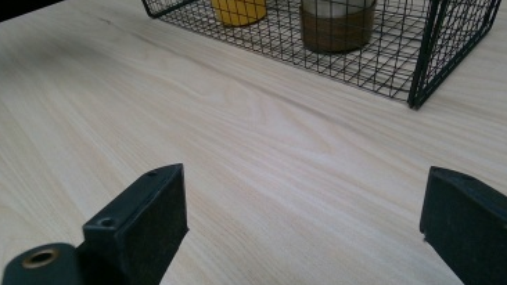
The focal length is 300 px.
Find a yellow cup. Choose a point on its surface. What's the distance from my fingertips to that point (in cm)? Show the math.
Where the fingertips would meet: pixel (297, 180), depth ≈ 11.2 cm
Yellow cup: pixel (238, 6), depth ≈ 32.8 cm
Forward = object depth - fingertip depth = 32.8 - 11.2 = 21.6 cm
Right of the fingertips ≈ -4.7 cm
Down from the fingertips ≈ -17.6 cm
Total distance = sqrt(forward^2 + right^2 + down^2) = sqrt(21.6^2 + (-4.7)^2 + (-17.6)^2) = 28.3 cm
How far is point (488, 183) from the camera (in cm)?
16.5
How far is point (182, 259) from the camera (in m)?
0.155
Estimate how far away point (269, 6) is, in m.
0.380
